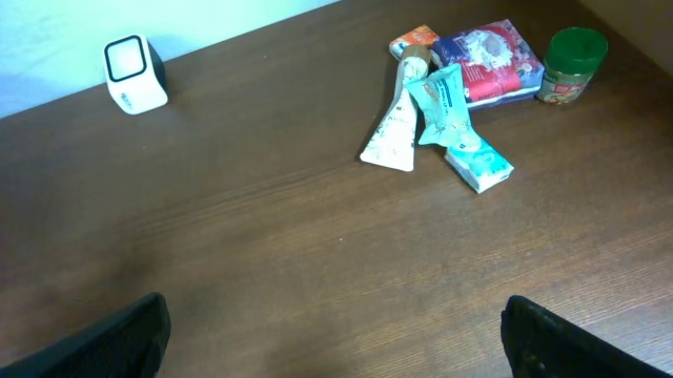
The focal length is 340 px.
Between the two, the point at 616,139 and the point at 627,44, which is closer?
the point at 616,139

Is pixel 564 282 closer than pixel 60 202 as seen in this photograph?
Yes

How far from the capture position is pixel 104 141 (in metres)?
0.645

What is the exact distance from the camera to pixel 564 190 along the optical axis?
0.442 m

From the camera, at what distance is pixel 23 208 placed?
0.597m

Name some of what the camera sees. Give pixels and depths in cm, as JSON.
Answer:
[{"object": "scanner", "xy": [135, 77], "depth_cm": 62.0}, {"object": "green-lidded jar", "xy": [568, 64], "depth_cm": 44.7}]

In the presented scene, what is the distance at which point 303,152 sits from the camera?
0.546 meters

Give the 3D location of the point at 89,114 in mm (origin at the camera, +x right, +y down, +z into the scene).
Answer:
(-499, -150, 692)

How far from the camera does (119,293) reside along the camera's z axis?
48.1 cm

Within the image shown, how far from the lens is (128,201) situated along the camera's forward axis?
0.563 meters

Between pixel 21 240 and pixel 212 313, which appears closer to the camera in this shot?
pixel 212 313

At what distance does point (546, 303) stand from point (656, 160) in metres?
0.253

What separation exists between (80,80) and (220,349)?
2.172 feet

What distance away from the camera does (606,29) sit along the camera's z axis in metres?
0.565

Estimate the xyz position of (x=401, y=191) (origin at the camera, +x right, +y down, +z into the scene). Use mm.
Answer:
(96, 5, 483)

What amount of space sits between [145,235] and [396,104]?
1.411 ft

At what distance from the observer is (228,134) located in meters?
0.596

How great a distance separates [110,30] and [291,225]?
549mm
